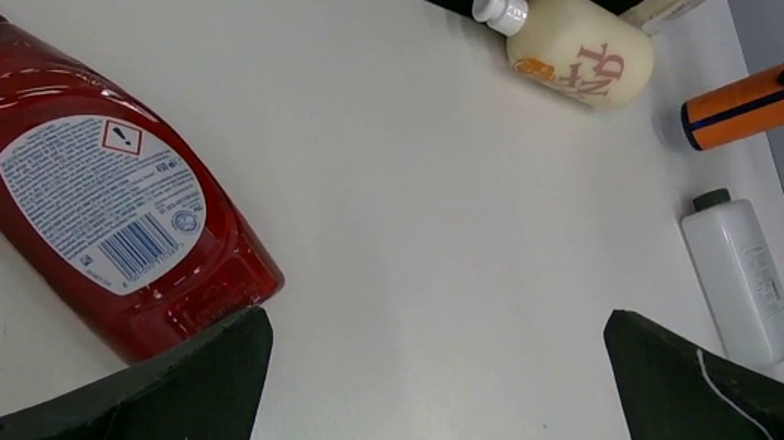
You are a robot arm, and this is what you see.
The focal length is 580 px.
Compute the depth of the white bottle near x=726, y=245 in camera coordinates. Reply in plain English. Roughly 56.5 cm from the viewpoint.
How wide does the hand have to open to take the white bottle near x=726, y=245? Reply in plain English. Best guess: 7.6 cm.
what length is the white bottle near x=726, y=245
Reply in plain English. Best guess, 17.7 cm.
